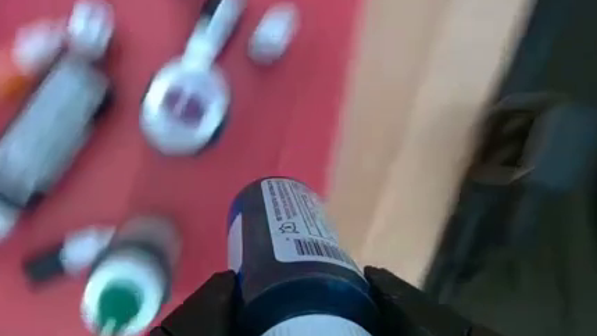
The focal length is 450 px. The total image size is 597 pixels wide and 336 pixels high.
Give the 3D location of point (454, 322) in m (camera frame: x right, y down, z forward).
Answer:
(0.026, 0.026, 0.075)

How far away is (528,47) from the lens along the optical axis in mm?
347

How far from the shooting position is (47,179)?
21.6 centimetres

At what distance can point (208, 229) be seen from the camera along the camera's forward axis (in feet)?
0.85

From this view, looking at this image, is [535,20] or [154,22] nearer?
[154,22]

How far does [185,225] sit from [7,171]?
0.315 ft

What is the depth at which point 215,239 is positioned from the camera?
0.26 meters

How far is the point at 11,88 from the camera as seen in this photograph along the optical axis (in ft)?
0.73

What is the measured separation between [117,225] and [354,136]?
0.15m

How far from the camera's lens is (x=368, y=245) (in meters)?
0.28

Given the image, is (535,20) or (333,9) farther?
(535,20)

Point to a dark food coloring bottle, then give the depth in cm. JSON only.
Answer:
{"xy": [295, 263], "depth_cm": 9.1}

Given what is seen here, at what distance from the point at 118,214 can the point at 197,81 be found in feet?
0.29

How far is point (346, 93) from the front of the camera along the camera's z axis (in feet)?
0.90

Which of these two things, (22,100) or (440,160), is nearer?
(22,100)

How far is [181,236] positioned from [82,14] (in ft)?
0.43

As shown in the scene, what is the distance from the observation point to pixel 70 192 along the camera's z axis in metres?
0.24

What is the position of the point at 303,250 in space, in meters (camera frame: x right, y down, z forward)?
(0.001, 0.018, 0.096)
